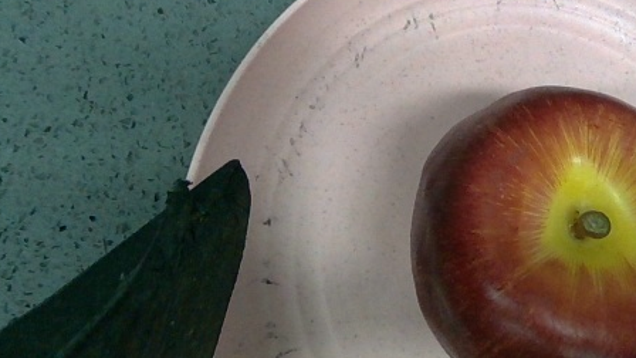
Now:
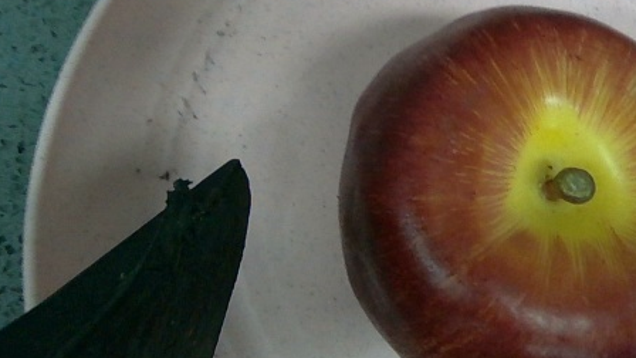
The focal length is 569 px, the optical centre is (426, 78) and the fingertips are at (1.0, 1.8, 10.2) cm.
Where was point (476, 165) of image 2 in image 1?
[518, 207]
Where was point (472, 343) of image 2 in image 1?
[517, 343]
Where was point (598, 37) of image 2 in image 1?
[612, 111]
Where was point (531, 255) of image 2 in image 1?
[562, 276]
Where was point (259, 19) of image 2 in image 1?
[342, 95]
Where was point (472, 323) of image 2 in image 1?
[516, 327]
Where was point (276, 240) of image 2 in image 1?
[354, 279]
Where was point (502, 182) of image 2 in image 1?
[539, 221]
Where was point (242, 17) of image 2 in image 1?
[329, 94]
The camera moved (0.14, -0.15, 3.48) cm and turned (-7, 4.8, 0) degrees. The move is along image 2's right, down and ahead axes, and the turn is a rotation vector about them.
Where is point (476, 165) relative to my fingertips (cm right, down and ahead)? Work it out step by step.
Same point in image 1: (518, 207)
Lens distortion: small
Without the rotation = (518, 207) rotated by (7, -4.8, 0) degrees = (468, 135)
Shift in y = 135 - 165 = -30 px
Pixels from centre = 135 - 78 = 57 px
Depth = (focal length * move down - pixels from centre * move ahead) / shift = (569 * (-0.15) - 57 * 3.48) / (-30) = (-85.35 - 198.36) / (-30) = -283.71 / (-30) = 9.5 cm
Right of the camera = (x - centre x) * depth / focal length = (476 - 426) * 9.5 / 569 = 0.8 cm
Down from the camera = (y - centre y) * depth / focal length = (165 - 78) * 9.5 / 569 = 1.5 cm
Offset = (right, down, depth) - fingertips = (0.8, 1.5, 9.5) - (1.0, 1.8, 10.2) = (-0.2, -0.3, -0.7) cm
Between the fingers? yes
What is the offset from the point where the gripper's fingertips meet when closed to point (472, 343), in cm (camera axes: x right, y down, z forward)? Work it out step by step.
Same point in image 1: (517, 343)
Lens distortion: small
Without the rotation = (517, 343) rotated by (7, -4.8, 0) degrees = (465, 261)
Shift in y = 261 - 343 = -82 px
Pixels from centre = 261 - 78 = 183 px
Depth = (focal length * move down - pixels from centre * move ahead) / shift = (569 * (-0.15) - 183 * 3.48) / (-82) = (-85.35 - 636.84) / (-82) = -722.19 / (-82) = 8.8 cm
Right of the camera = (x - centre x) * depth / focal length = (472 - 426) * 8.8 / 569 = 0.7 cm
Down from the camera = (y - centre y) * depth / focal length = (343 - 78) * 8.8 / 569 = 4.1 cm
Offset = (right, down, depth) - fingertips = (0.7, 4.1, 8.8) - (1.0, 1.8, 10.2) = (-0.3, 2.3, -1.4) cm
Between the fingers? maybe
